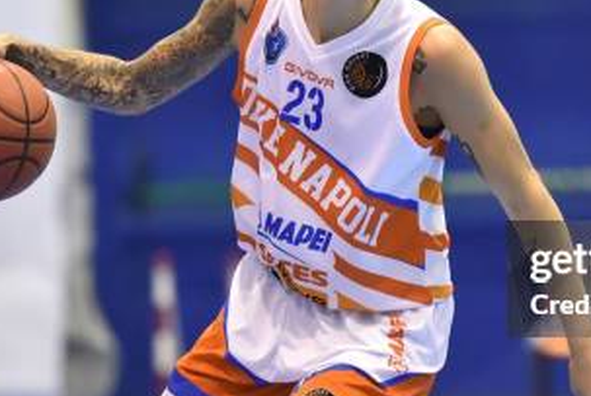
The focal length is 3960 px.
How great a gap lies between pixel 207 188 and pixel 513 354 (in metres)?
2.08

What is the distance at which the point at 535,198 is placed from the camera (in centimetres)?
863

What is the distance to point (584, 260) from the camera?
29.3 ft

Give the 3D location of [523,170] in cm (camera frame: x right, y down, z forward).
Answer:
(50, -6, 867)

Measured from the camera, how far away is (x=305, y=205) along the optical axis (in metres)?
8.89

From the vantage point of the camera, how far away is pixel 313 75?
894 cm

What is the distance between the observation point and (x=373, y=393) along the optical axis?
28.5 ft

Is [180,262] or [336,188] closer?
[336,188]

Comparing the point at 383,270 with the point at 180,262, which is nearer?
the point at 383,270

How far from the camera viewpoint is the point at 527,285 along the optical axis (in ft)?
28.6

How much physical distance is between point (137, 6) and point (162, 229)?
1331mm

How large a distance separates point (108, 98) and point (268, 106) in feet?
2.13

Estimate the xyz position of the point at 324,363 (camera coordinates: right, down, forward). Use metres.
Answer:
(0.07, 0.37, 8.80)

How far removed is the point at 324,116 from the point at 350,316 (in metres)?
0.46

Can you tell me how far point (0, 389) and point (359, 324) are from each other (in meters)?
14.2

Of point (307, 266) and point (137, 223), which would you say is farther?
point (137, 223)

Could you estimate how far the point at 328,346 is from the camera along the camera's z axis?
8.87 metres

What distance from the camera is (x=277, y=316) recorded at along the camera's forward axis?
9.01 m

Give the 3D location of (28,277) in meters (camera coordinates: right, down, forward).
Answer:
(-1.54, 0.46, 22.93)

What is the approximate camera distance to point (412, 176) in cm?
892

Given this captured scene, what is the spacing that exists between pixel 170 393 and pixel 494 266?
14237 mm
